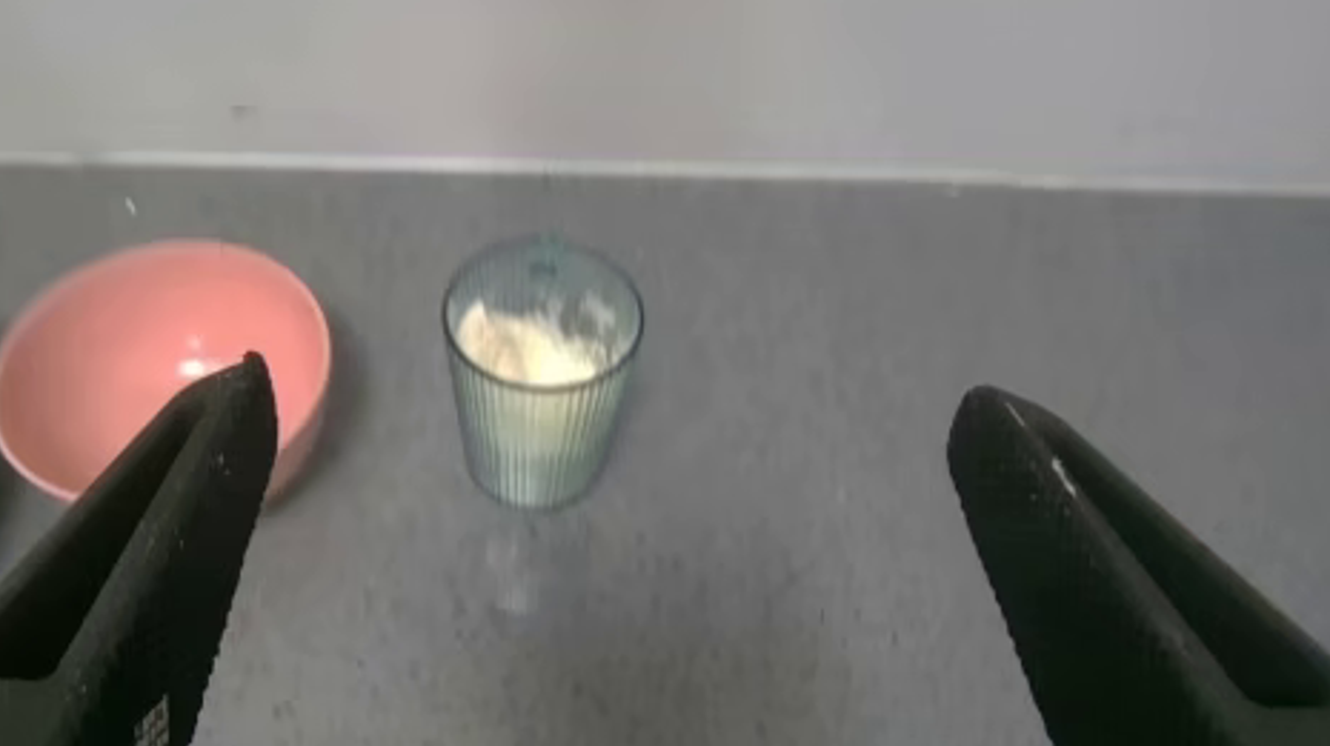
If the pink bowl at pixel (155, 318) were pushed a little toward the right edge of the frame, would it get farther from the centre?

no

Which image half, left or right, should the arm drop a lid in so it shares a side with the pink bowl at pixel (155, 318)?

left

